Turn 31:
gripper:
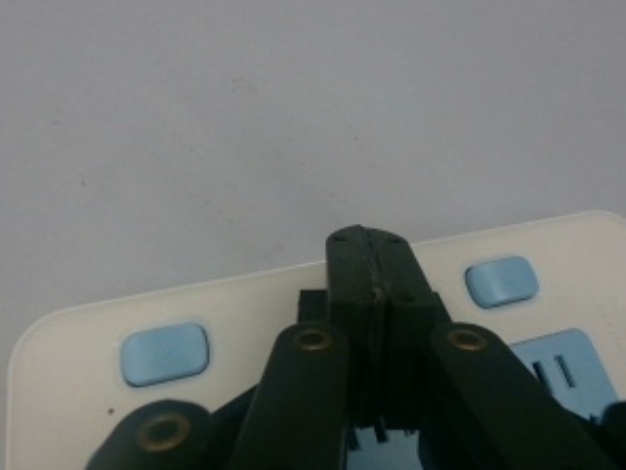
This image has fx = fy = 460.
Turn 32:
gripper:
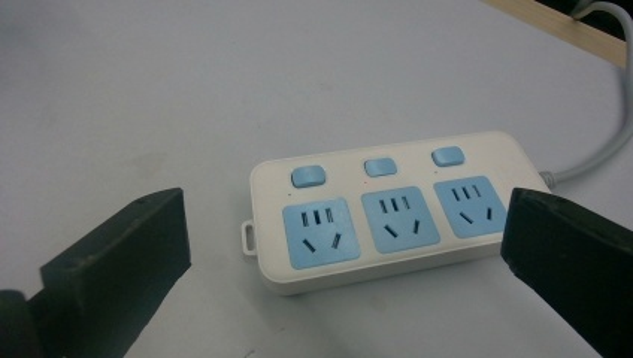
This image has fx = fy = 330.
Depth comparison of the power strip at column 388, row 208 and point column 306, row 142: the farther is point column 306, row 142.
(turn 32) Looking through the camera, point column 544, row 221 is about 7.7 centimeters away.
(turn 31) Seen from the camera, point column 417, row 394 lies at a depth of 7.6 centimeters.
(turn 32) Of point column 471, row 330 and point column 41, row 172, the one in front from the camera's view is point column 471, row 330.
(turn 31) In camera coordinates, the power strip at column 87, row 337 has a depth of 10.1 centimeters.
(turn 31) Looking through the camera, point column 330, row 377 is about 6.3 centimeters away.
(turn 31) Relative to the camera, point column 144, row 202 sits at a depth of 15.0 centimeters.
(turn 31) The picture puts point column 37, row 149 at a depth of 15.5 centimeters.
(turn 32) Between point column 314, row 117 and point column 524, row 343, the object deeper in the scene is point column 314, row 117.
